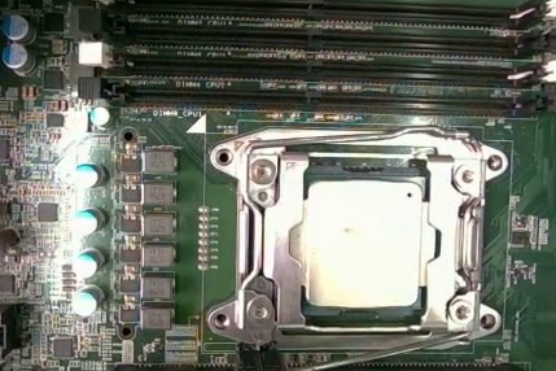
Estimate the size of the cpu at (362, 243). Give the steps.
Real span ≈ 4.3 cm
Opposite edges: (362, 180), (362, 308)
Span in pixels = 308 − 180 = 128 px
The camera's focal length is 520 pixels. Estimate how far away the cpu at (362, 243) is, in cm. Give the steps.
Distance from the camera = focal length × real span ÷ span in pixels = 520 × 4.3 ÷ 128 = 17.5 cm
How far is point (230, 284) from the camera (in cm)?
17.9
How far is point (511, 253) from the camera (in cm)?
18.3
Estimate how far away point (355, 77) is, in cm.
17.5
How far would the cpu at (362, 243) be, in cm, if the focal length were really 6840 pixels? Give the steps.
Distance from the camera = focal length × real span ÷ span in pixels = 6840 × 4.3 ÷ 128 = 229.8 cm
